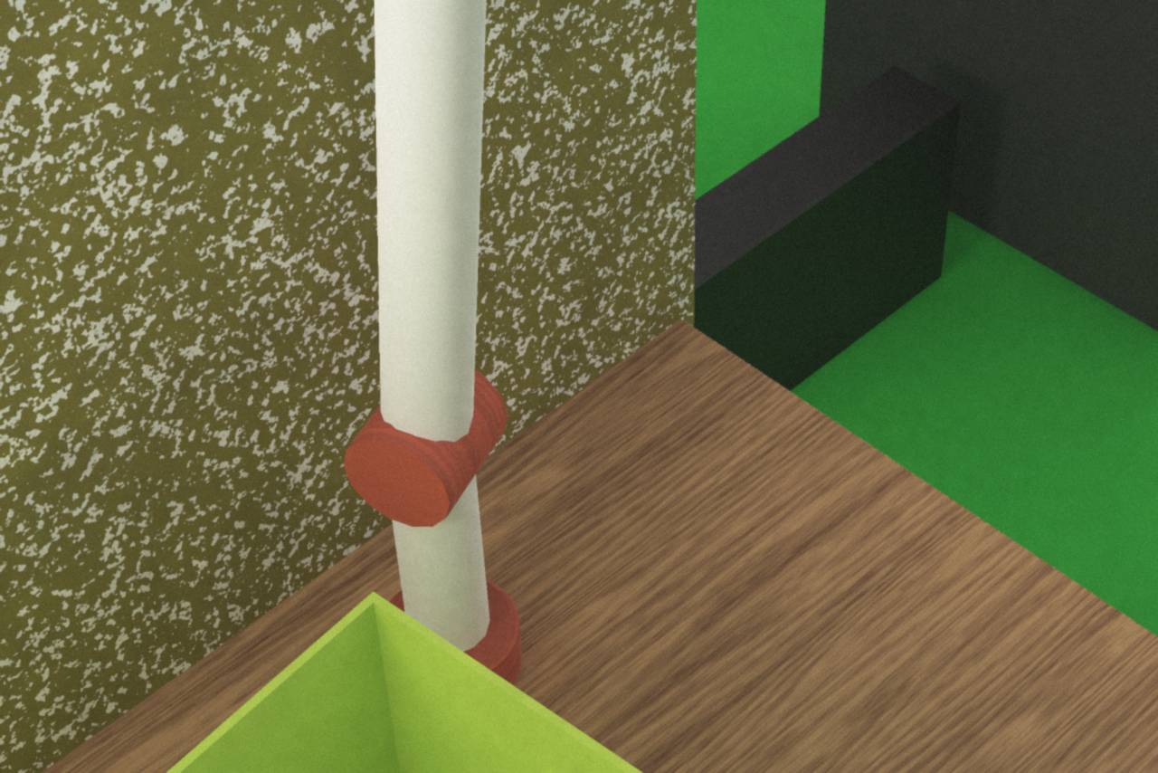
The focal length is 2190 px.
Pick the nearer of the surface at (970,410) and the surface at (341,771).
Looking at the surface at (970,410) and the surface at (341,771), what sits nearer the lens is the surface at (341,771).
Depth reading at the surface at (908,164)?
The surface at (908,164) appears at a camera distance of 2.300 metres.
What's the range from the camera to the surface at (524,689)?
The range from the camera to the surface at (524,689) is 1.163 metres.
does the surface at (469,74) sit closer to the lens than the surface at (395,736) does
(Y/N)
Y.
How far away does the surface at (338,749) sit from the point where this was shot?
The surface at (338,749) appears at a camera distance of 1.024 metres.
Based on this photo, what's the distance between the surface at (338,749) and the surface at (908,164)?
The segment joining the surface at (338,749) and the surface at (908,164) has a length of 1.414 metres.
